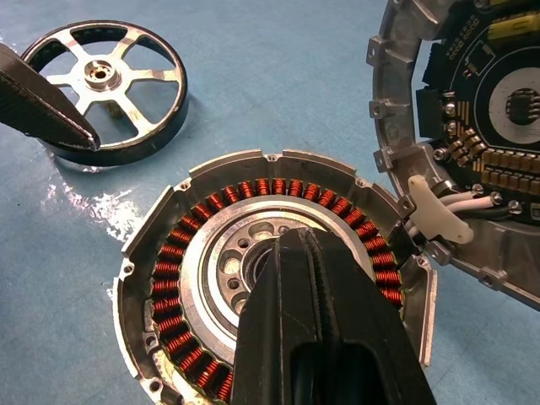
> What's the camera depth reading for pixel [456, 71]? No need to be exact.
3 inches
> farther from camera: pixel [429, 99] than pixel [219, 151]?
no
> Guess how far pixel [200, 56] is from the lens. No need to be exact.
9 inches
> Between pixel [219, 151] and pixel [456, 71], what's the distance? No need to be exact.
5 inches
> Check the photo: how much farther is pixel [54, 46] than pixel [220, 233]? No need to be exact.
3 inches
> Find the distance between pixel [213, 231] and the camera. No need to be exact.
5 inches
